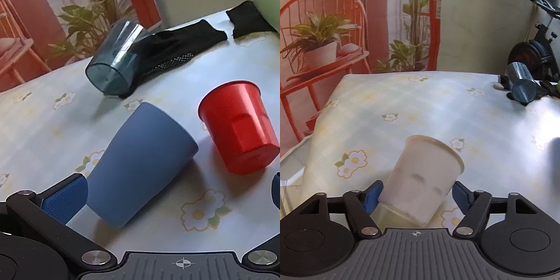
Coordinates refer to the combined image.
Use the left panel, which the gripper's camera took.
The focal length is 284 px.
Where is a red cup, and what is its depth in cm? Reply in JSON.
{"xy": [240, 125], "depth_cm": 22.7}
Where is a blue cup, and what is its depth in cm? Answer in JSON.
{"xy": [140, 161], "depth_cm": 22.7}
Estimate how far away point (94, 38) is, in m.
0.972
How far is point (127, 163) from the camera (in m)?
0.226
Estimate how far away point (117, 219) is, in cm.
22.3
